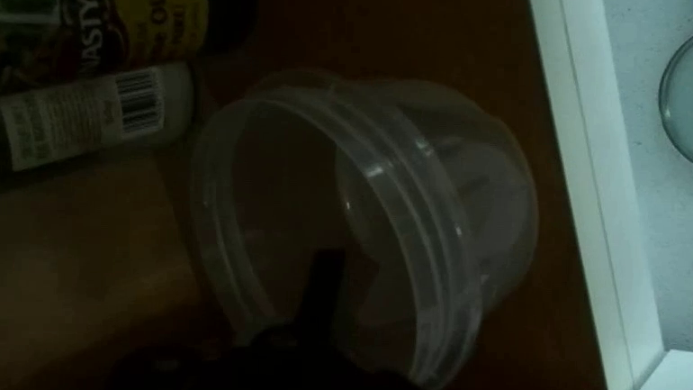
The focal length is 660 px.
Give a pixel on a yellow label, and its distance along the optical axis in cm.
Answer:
(123, 4), 25.6 cm

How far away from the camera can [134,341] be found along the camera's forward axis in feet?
1.343

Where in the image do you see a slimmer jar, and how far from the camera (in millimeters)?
[83, 117], 314 millimeters

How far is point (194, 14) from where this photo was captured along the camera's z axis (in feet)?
0.918

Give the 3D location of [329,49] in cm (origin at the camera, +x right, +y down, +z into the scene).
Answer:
(-0.7, -6.2, 28.2)

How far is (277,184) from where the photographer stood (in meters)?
0.234

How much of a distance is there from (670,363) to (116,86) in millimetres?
273

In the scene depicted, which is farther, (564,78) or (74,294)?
(74,294)

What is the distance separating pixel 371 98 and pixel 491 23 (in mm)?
58

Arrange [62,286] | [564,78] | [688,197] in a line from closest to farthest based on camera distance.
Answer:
[564,78], [62,286], [688,197]

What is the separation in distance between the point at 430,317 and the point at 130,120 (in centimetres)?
21.1

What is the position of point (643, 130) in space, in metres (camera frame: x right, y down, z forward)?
(0.343, -0.075, 0.742)

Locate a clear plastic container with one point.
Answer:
(447, 221)

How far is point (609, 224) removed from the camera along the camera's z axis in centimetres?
24.0

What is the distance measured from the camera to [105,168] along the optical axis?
15.61 inches

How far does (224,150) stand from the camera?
229 millimetres

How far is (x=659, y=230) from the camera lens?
2.512 ft

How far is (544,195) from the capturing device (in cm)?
22.5

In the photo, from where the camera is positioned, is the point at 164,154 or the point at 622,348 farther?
the point at 164,154

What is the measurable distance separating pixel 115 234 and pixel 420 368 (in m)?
0.269
